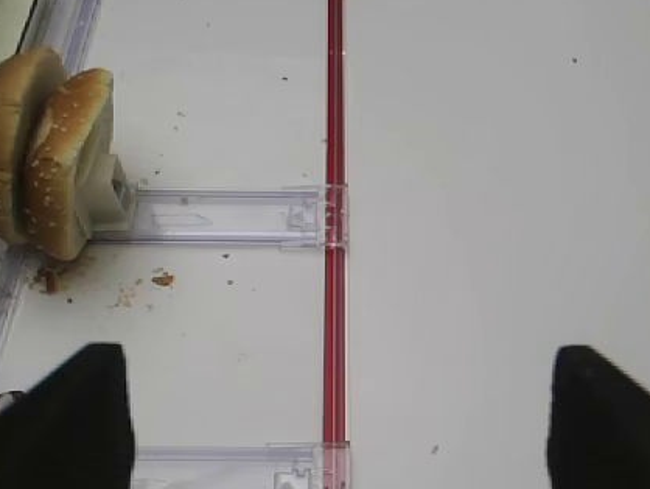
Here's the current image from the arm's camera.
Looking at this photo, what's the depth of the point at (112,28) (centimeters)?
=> ~49.1 cm
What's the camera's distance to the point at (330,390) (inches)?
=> ~14.1 in
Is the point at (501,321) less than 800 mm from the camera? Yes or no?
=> yes
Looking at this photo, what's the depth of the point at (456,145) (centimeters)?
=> ~43.9 cm
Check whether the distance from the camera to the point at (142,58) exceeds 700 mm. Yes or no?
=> no
